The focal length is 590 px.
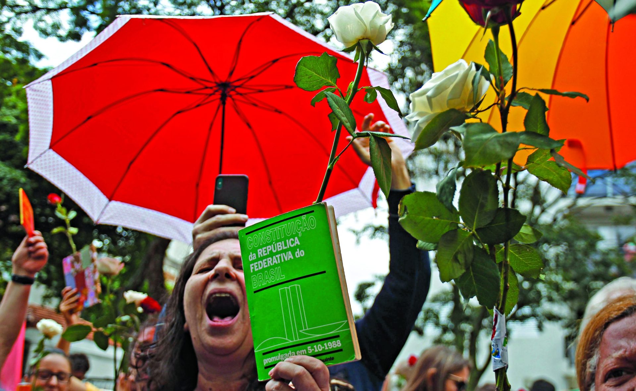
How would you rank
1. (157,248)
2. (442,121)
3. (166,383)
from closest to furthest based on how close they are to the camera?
(442,121) < (166,383) < (157,248)

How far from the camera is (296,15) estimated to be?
838 cm

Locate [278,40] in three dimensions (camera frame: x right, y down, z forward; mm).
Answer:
(-164, -646, 2484)

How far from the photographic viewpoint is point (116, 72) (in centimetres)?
265

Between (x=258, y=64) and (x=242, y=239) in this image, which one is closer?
(x=242, y=239)

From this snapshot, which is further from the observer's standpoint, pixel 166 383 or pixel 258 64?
pixel 258 64

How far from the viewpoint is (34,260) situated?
9.45 feet

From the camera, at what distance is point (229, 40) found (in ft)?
8.30

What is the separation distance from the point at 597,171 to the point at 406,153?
39.7 inches

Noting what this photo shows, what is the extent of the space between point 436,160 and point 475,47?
8125 mm

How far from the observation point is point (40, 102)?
105 inches

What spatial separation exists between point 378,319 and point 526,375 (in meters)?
20.1

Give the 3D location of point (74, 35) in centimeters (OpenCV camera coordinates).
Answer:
(-300, -197, 730)

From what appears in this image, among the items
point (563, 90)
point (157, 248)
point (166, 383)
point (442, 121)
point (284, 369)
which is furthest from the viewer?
point (157, 248)

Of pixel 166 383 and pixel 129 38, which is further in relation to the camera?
pixel 129 38

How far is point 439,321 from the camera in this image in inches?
430

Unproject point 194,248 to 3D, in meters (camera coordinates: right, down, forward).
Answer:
(-0.46, 0.20, 2.19)

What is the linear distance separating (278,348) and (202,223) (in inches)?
39.2

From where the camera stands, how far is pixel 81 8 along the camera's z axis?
7332 millimetres

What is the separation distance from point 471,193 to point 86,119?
230 cm

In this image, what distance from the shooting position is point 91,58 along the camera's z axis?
8.30ft

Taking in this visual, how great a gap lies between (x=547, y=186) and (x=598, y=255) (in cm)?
201

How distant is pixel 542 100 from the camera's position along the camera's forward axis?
879 mm
